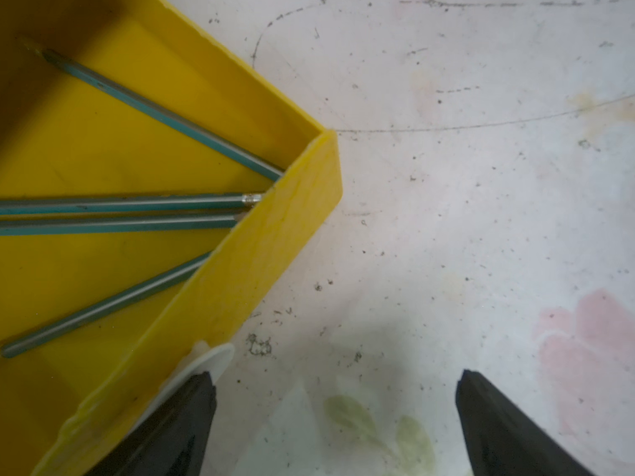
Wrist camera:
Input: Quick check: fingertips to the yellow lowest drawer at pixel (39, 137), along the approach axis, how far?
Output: 10.0 centimetres
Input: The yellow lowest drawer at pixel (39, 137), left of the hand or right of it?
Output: Left
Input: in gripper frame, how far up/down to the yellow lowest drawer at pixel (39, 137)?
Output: 6.1 centimetres up
